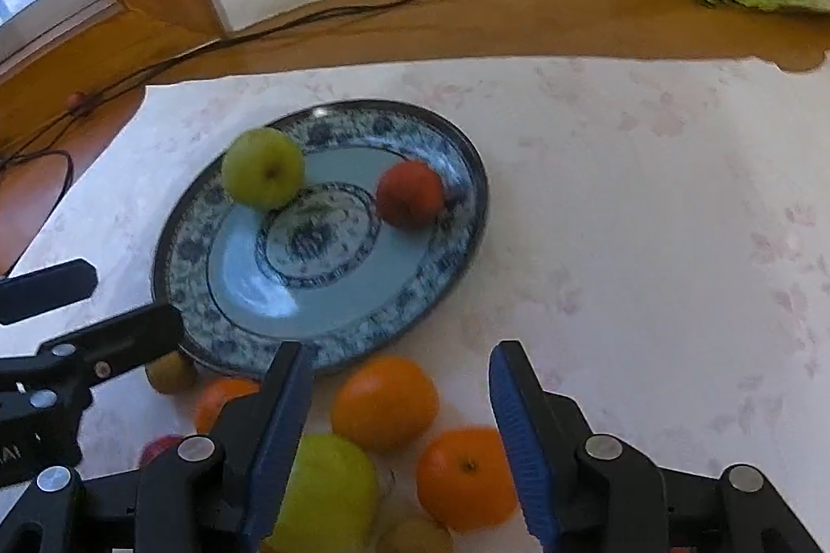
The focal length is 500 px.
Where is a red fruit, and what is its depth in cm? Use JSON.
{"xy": [409, 200], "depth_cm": 21.6}
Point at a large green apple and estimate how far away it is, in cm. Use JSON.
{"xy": [262, 163], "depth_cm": 23.9}
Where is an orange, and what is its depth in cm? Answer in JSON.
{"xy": [386, 403], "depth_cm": 15.8}
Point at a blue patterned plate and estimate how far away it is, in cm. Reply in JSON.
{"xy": [315, 272], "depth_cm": 22.9}
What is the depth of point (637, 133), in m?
0.246
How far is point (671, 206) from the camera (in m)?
0.210
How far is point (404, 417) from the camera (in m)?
0.157
